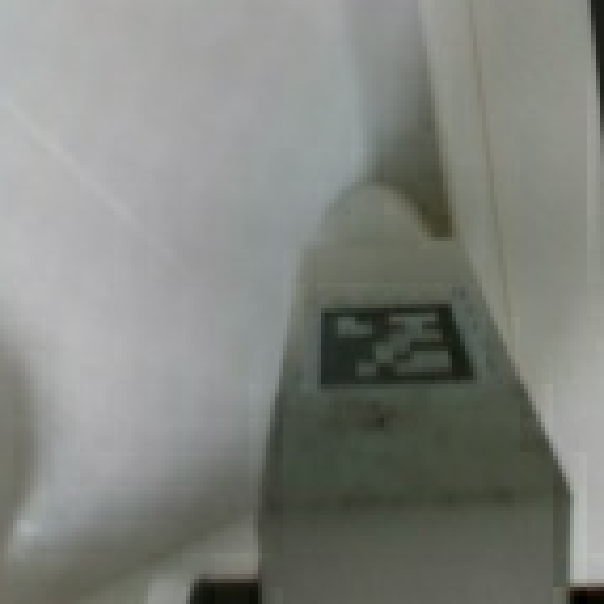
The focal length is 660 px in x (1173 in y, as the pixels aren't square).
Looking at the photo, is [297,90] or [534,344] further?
[297,90]

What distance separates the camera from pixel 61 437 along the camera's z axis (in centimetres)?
16.4

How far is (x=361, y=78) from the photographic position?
147 mm

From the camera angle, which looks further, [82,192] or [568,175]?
[82,192]

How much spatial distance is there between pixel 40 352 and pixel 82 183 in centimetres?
2.5

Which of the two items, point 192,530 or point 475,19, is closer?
point 475,19

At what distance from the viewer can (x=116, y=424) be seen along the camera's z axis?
0.534 ft

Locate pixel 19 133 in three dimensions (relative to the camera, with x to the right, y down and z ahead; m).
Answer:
(-0.063, -0.021, 0.154)

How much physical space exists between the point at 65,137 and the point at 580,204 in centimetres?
11.0

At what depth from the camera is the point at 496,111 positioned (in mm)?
121

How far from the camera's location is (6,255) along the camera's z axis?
158 mm

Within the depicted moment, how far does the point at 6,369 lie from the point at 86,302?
0.021 m

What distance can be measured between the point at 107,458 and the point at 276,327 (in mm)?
44

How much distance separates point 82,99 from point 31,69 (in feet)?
0.037

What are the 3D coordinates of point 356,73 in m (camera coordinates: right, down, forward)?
(0.012, -0.029, 0.147)

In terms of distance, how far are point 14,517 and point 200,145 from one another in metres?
0.068

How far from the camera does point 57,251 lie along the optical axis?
0.157 meters

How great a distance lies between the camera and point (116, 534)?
0.545 feet

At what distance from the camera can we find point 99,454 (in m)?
0.164

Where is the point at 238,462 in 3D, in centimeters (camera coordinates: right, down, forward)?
(-1.5, 2.2, 16.2)

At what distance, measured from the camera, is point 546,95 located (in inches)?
4.69
